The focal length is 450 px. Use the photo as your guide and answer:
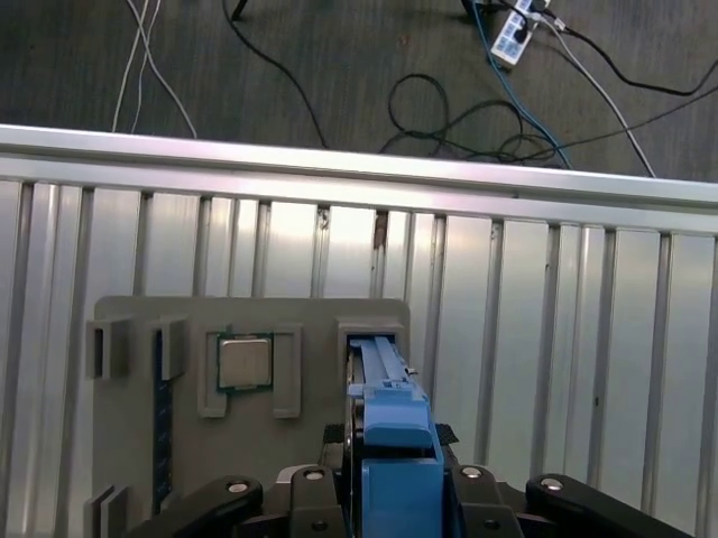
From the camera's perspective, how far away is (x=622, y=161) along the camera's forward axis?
46.22 inches

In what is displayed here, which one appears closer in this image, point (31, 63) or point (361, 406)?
point (361, 406)

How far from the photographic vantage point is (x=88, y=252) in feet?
0.987

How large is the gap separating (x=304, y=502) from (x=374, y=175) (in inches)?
9.36

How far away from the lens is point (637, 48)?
3.873 ft

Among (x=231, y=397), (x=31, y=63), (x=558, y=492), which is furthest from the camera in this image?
(x=31, y=63)

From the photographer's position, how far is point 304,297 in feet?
0.963

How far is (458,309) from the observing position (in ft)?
1.001

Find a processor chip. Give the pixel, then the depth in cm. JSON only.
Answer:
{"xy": [244, 361], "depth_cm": 28.1}

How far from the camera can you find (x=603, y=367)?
0.309m

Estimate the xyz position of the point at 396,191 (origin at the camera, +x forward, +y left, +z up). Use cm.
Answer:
(30.6, -2.8, 5.7)

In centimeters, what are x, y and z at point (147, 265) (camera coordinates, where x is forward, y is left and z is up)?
(30.1, 14.2, 0.6)

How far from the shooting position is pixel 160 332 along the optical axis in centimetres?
27.2

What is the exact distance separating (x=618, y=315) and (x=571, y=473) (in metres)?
0.115

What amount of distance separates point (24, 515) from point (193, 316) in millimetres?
177

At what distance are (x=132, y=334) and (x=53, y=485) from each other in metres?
0.119

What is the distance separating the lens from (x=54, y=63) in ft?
3.737

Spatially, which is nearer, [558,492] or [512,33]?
[558,492]
